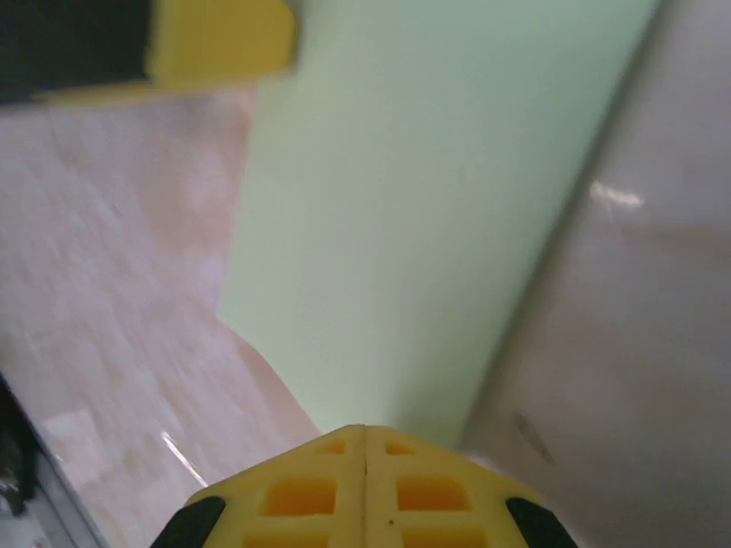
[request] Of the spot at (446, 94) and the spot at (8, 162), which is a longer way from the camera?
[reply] spot at (8, 162)
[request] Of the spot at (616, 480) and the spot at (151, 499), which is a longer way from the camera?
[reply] spot at (151, 499)
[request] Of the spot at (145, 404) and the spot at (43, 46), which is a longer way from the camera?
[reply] spot at (145, 404)
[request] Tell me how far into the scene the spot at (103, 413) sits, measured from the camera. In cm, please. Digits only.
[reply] 21.8
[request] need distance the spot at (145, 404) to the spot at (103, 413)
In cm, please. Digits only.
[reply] 4.6
